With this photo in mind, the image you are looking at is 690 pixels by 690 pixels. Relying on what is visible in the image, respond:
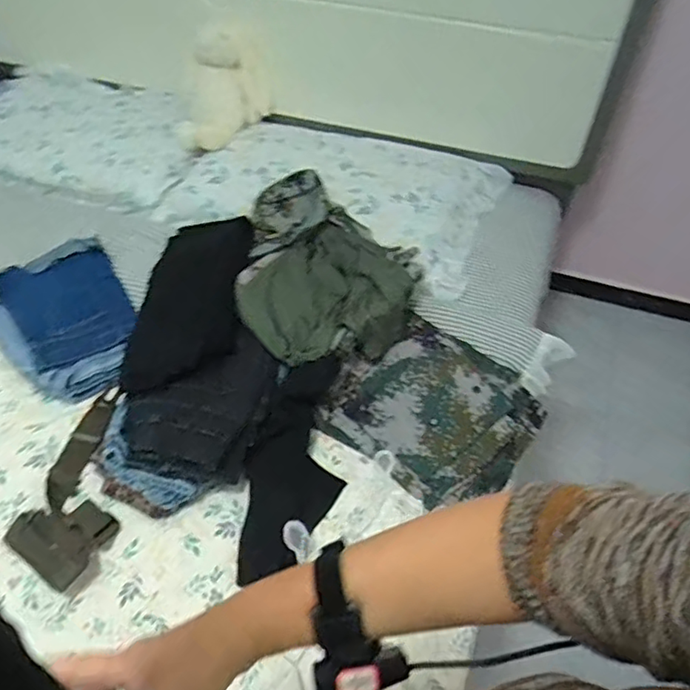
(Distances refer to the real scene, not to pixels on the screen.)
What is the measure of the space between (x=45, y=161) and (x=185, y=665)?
148.2cm

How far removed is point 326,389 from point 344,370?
4.9cm

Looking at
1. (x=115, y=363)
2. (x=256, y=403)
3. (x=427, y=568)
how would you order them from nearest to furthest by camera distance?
(x=427, y=568) → (x=256, y=403) → (x=115, y=363)

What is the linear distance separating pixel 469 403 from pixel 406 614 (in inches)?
26.44

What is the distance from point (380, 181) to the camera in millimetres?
1358

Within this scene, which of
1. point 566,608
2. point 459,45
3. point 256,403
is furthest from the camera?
point 459,45

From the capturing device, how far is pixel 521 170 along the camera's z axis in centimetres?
140.0

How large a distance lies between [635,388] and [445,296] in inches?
28.36

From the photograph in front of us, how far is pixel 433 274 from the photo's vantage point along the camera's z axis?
49.01 inches

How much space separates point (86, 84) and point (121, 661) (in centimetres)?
168.8

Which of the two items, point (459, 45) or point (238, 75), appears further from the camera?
point (238, 75)

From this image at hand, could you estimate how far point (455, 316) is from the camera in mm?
1195

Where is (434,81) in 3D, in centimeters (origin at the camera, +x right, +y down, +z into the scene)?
(21.3, -63.0, 137.8)

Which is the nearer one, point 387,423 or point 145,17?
point 387,423

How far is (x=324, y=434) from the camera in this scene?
106.2 centimetres

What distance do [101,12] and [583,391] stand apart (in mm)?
1676

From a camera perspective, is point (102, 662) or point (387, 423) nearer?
point (102, 662)

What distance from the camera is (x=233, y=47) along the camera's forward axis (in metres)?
1.404

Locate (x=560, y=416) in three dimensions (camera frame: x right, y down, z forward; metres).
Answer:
(0.614, 0.204, 1.662)

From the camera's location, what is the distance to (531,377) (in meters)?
1.081

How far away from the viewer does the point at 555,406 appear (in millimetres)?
1665

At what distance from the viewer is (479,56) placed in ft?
4.003

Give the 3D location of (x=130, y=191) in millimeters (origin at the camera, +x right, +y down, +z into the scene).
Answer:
(-535, -384, 1436)
